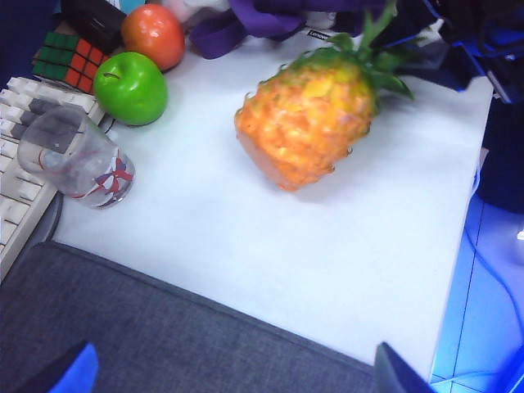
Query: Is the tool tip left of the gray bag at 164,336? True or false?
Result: False
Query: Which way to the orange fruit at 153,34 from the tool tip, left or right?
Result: Left, judging by the image.
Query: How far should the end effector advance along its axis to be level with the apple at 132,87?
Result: Looks like 353 mm.
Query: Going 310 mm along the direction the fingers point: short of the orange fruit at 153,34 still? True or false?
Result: True
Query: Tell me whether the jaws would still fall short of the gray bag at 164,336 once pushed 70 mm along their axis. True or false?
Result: True
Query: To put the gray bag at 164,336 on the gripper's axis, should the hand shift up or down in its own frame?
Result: It's down in the gripper's frame.
